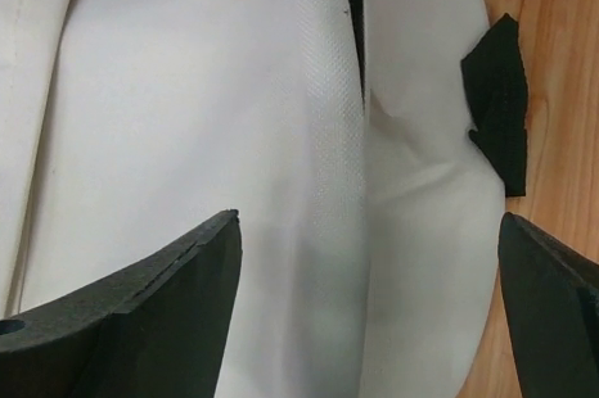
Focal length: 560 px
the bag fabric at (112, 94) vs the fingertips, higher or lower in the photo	higher
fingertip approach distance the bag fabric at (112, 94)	6.7 cm
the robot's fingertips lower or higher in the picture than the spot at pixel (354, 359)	higher
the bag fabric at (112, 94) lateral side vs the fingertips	left
